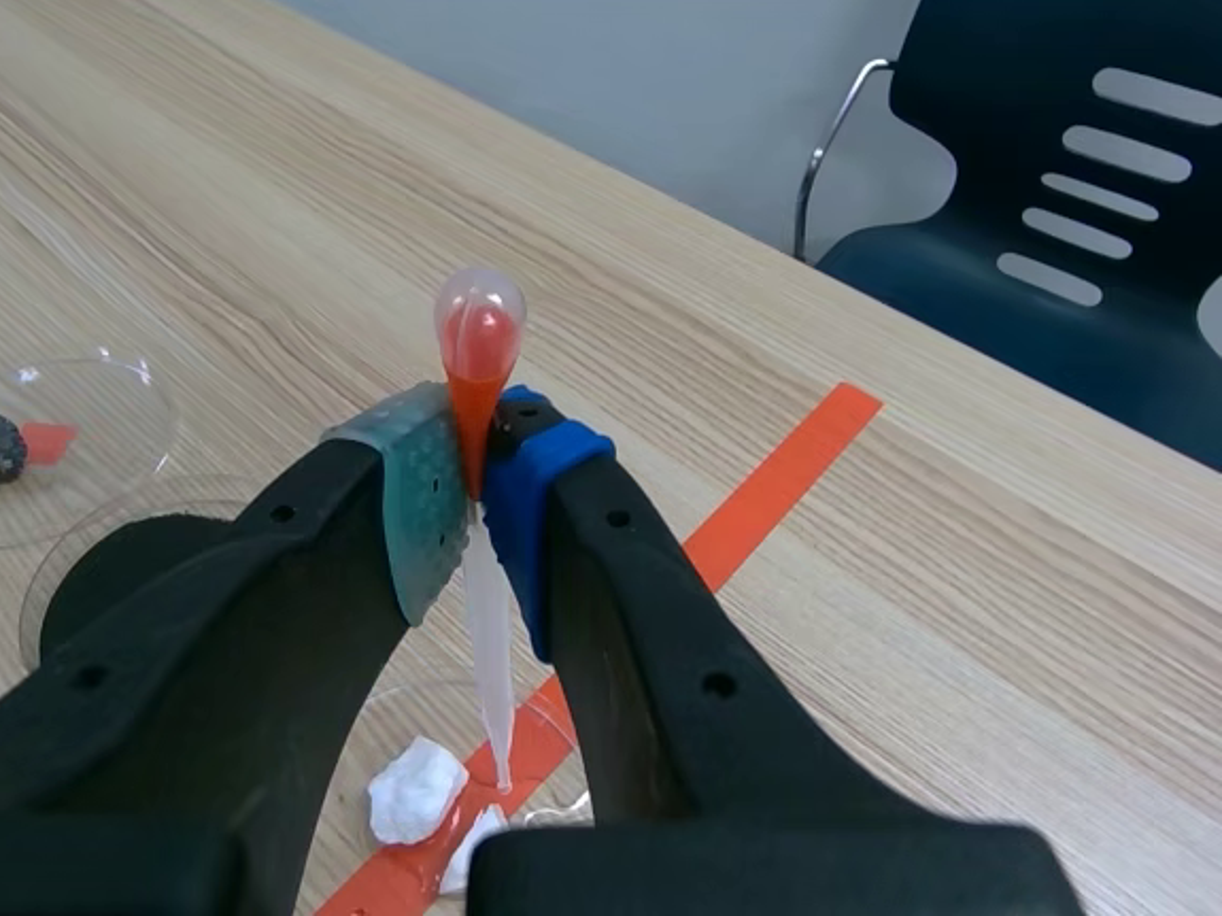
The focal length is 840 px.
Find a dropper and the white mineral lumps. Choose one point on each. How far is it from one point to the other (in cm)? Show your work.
Dropper: at (481, 343), depth ≈ 9.3 cm
White mineral lumps: at (419, 791), depth ≈ 21.8 cm
Gap in the image plane ≈ 11.3 cm
Depth gap = 21.8 - 9.3 = 12.5 cm
Total distance = sqrt(gap in the image plane^2 + depth gap^2) = sqrt(11.3^2 + 12.5^2) = 16.9 cm
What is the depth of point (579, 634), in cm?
9.0
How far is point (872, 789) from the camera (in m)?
0.05
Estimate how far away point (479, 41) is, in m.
0.94
